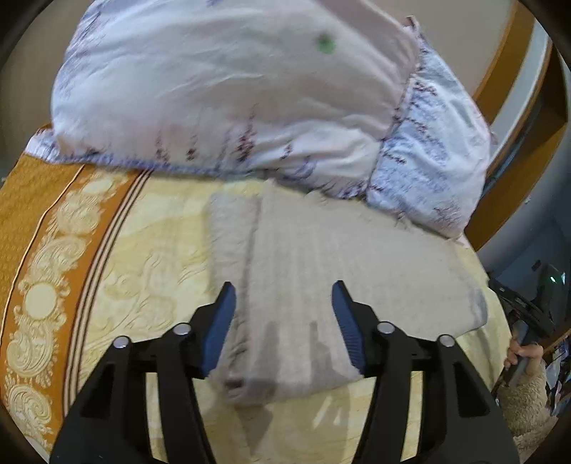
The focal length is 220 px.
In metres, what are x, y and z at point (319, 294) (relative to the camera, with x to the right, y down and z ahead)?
(0.033, 0.058, 0.199)

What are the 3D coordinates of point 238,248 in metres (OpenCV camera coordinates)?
(-0.040, 0.013, 0.186)

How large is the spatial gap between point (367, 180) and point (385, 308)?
22.1cm

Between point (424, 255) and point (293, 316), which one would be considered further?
point (424, 255)

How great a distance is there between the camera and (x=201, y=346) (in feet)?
0.228

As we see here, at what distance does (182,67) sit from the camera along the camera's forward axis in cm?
14.9

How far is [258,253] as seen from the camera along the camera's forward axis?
19.4 cm

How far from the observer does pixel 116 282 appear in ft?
0.453

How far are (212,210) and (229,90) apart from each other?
0.124 metres

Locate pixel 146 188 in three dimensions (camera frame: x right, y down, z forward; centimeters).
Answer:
(-16.0, -5.2, 21.5)

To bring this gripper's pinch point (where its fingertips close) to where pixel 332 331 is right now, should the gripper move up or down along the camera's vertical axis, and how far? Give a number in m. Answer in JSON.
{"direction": "down", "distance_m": 0.053}

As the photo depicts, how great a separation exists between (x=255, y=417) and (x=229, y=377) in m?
0.038

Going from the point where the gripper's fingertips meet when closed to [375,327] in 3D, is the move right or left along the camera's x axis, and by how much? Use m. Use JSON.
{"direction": "right", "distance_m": 0.037}

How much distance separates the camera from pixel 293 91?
8.26 inches

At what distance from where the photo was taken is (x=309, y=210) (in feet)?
0.925

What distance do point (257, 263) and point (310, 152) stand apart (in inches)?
6.53

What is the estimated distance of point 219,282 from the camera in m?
0.162

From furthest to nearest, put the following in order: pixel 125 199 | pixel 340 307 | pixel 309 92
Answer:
pixel 309 92
pixel 125 199
pixel 340 307

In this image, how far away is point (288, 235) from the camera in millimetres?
231

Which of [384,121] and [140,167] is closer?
[140,167]

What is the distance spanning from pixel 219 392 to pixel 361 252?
229mm

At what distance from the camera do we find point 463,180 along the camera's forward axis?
1.153 feet

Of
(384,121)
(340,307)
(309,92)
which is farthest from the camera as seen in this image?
(384,121)

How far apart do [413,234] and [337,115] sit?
263mm

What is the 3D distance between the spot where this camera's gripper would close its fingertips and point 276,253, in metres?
0.077

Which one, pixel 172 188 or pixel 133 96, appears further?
pixel 172 188

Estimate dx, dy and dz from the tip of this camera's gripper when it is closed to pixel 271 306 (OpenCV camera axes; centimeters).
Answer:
(-1.0, 2.3, 3.7)
